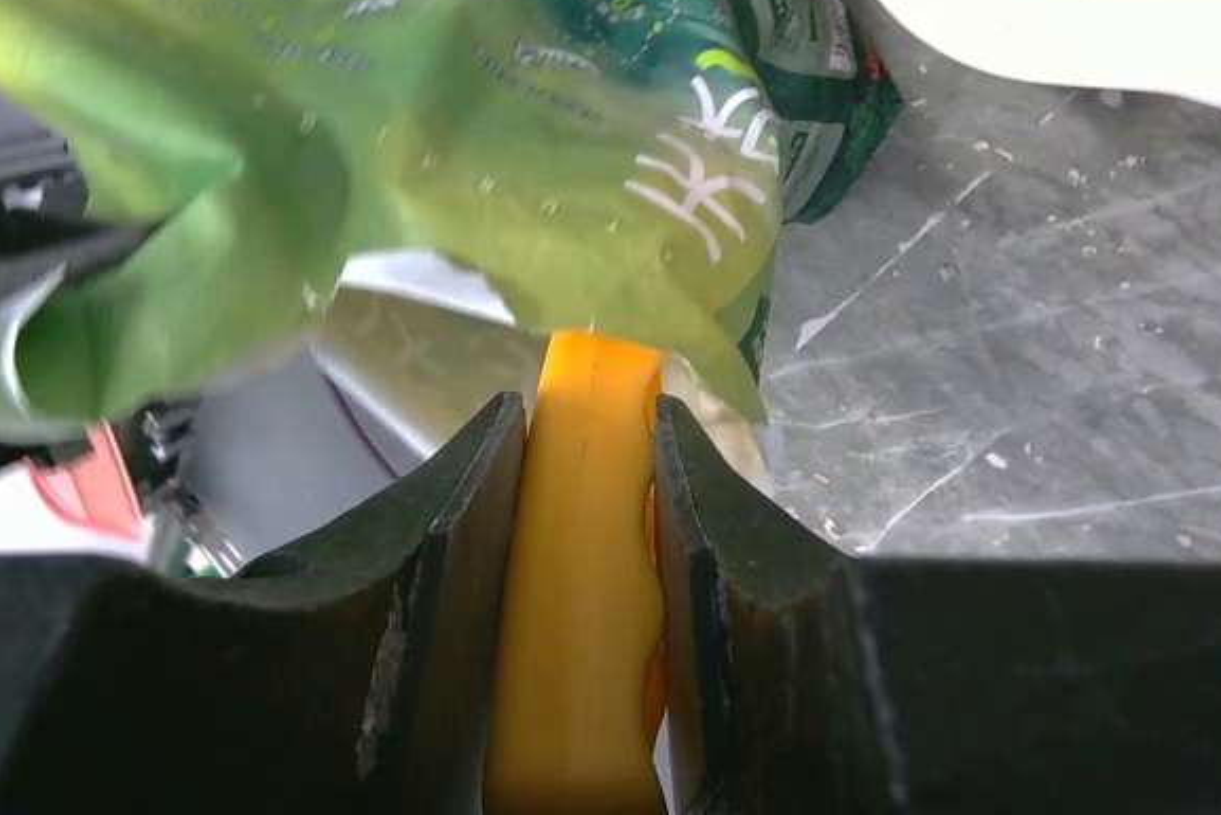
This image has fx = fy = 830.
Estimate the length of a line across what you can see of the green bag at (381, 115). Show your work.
True size ≈ 25.2 cm
Opposite edges: (53, 125), (897, 100)
Apparent size = √((897 - 53)² + (125 - 100)²) = 844 px
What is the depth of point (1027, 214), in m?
0.29
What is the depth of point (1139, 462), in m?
0.29
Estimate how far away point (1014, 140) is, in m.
0.28
